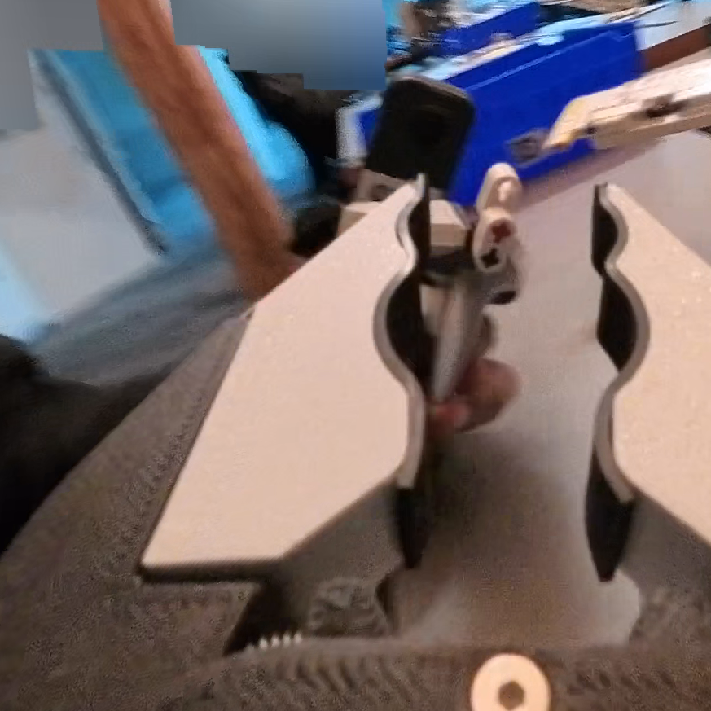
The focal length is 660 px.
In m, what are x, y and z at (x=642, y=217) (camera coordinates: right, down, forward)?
(0.051, -0.025, 0.107)

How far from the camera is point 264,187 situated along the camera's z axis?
2125 mm

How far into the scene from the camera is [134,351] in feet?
11.312

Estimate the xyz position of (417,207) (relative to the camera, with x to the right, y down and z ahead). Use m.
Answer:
(0.012, -0.028, 0.119)

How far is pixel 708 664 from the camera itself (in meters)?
0.051

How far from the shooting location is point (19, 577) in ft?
0.247

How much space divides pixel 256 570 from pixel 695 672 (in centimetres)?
4.0

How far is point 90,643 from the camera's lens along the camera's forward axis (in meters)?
0.069

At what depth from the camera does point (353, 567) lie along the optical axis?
75mm

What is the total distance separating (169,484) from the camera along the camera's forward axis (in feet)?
0.263

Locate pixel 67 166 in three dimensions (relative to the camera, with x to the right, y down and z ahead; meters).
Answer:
(-1.897, -1.355, 4.946)

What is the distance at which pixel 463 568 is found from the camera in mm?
240

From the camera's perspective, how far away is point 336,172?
7.220 feet
